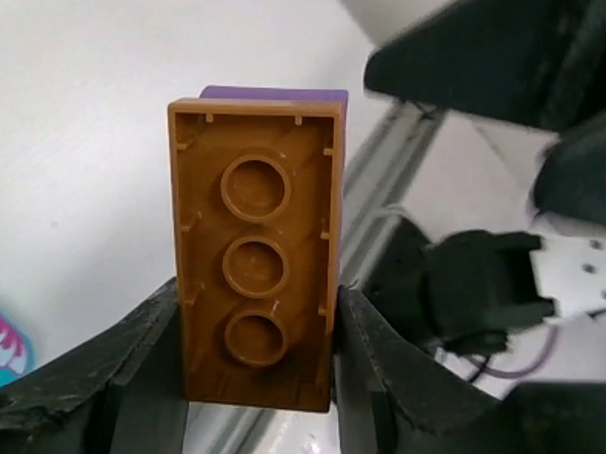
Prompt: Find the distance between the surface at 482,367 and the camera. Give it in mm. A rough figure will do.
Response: 576 millimetres

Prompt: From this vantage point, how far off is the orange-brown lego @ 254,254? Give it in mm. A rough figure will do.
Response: 121 millimetres

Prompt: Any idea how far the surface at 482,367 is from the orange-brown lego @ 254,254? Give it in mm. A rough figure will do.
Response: 506 millimetres

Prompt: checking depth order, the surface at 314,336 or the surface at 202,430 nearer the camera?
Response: the surface at 314,336

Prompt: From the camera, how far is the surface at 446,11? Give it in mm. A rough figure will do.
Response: 177 millimetres

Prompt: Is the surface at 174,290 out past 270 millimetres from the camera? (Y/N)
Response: N

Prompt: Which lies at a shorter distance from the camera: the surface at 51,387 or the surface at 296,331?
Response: the surface at 51,387

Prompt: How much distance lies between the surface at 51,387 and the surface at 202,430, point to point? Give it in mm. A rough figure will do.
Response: 355 millimetres

